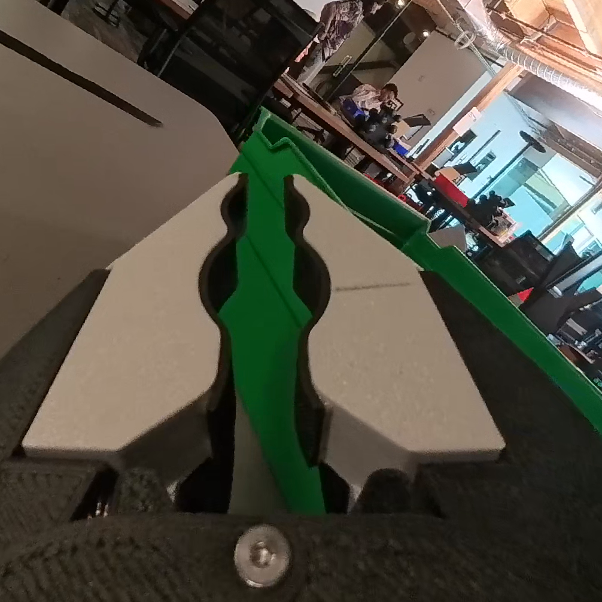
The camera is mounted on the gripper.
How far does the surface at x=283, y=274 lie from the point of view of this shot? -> 8.8 inches
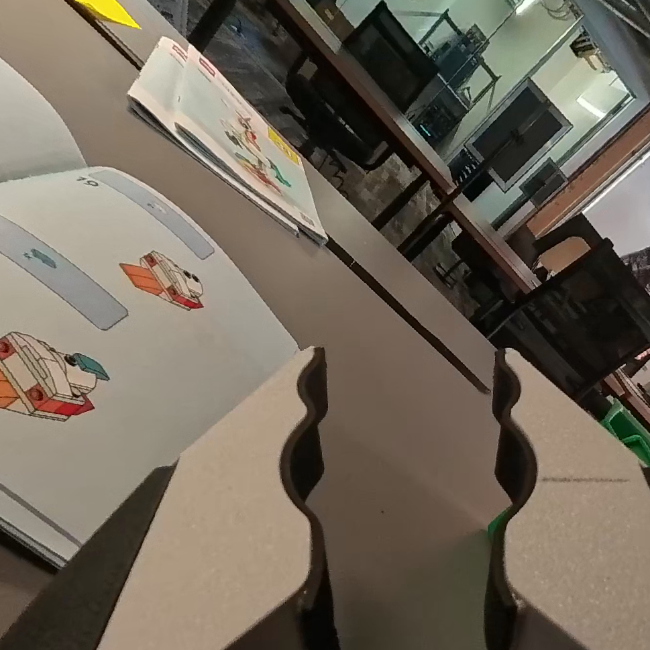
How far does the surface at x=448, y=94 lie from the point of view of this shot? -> 197.4 inches
